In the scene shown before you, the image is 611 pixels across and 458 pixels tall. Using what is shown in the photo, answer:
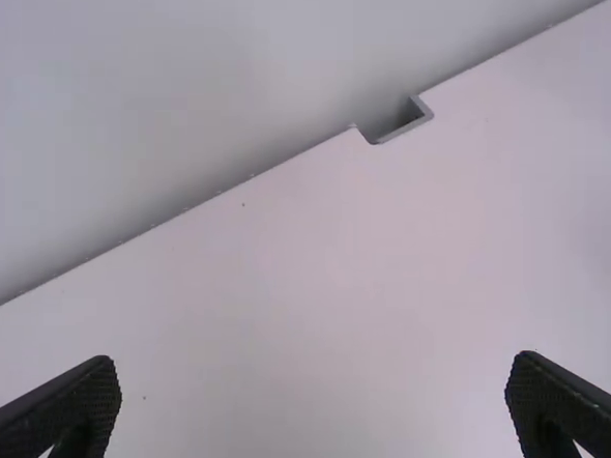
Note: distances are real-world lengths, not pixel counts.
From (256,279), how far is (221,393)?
3.41 inches

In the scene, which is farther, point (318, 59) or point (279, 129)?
point (279, 129)

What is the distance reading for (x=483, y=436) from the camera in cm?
24.5

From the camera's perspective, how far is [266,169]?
0.400m

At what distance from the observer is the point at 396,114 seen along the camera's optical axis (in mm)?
416

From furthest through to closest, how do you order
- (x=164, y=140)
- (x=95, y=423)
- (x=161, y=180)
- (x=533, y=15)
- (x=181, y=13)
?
(x=533, y=15) → (x=161, y=180) → (x=164, y=140) → (x=181, y=13) → (x=95, y=423)

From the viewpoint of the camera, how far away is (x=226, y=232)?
34.6 centimetres

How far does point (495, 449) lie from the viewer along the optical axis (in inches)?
9.50

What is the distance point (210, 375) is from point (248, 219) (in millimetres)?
129

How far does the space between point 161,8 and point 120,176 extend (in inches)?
5.52

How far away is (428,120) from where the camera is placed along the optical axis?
0.366 m

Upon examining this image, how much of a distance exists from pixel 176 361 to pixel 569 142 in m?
0.360

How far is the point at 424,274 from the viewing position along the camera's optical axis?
11.79 inches

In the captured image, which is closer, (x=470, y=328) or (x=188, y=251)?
(x=470, y=328)

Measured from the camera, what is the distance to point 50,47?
240mm

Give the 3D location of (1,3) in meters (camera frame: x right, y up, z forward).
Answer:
(-0.161, 0.119, 0.216)

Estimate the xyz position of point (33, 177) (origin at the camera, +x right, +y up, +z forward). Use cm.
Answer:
(-20.2, 3.8, 30.1)

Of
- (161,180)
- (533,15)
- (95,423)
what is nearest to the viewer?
(95,423)

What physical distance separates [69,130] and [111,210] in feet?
0.294

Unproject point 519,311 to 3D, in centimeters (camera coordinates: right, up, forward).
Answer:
(14.8, -5.7, 27.6)

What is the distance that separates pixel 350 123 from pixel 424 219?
0.435ft

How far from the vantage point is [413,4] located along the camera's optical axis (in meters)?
0.323

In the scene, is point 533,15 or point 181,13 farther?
point 533,15
